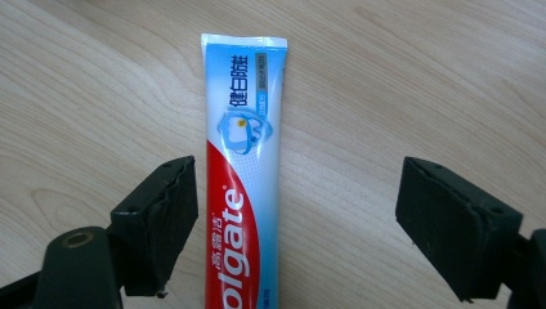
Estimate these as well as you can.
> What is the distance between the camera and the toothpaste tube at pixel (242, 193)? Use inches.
5.9 inches
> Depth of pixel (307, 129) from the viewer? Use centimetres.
19.0 centimetres
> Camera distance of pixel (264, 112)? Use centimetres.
16.9 centimetres
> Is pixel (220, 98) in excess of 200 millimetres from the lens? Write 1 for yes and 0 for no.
0
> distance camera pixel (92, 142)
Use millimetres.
185 millimetres
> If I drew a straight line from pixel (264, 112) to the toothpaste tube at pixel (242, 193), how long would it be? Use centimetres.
5.1 centimetres
